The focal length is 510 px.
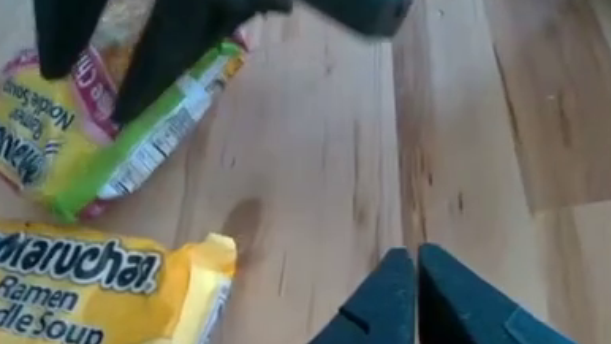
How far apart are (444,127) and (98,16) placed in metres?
0.14

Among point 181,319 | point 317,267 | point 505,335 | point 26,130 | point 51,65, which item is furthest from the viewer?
point 26,130

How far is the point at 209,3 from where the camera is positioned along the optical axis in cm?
17.5

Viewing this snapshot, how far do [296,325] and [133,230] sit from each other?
0.09 meters

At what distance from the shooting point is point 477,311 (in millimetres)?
70

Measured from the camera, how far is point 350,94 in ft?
0.75

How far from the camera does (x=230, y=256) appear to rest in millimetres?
183

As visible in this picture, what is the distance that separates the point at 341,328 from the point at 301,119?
0.556 feet

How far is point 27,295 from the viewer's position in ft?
0.63

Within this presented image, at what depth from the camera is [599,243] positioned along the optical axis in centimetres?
15.4

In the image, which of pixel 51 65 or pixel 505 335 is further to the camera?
pixel 51 65

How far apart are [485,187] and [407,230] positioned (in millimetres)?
32

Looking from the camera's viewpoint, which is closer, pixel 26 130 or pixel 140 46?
pixel 140 46

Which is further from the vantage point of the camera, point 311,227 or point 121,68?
point 121,68

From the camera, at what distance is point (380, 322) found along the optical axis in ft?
0.23

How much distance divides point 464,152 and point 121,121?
13.5 centimetres

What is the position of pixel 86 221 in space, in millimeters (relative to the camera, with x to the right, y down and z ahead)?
(-98, 22, 245)

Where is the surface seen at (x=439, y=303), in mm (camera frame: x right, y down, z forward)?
(21, 20, 77)

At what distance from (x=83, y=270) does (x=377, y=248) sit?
4.10 inches

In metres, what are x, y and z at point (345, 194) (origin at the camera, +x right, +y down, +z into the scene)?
(0.016, 0.009, 0.201)

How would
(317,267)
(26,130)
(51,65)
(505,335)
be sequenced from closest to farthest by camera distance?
1. (505,335)
2. (317,267)
3. (51,65)
4. (26,130)

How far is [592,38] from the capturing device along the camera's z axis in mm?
196

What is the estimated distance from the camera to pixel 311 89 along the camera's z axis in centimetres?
23.9
